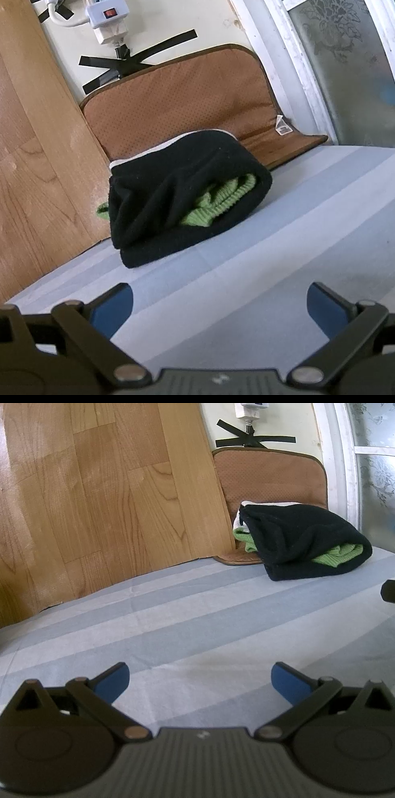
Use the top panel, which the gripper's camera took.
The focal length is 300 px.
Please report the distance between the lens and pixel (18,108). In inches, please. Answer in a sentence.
The depth is 18.3 inches.
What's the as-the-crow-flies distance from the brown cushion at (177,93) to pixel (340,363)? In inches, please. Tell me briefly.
Roughly 19.6 inches in a straight line.
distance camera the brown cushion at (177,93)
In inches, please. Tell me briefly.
Around 19.6 inches.
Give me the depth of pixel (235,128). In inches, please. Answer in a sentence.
Pixel (235,128) sits about 19.8 inches away.
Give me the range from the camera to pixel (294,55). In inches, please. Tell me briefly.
Depth: 21.1 inches.
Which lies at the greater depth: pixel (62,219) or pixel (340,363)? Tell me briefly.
Probably pixel (62,219).
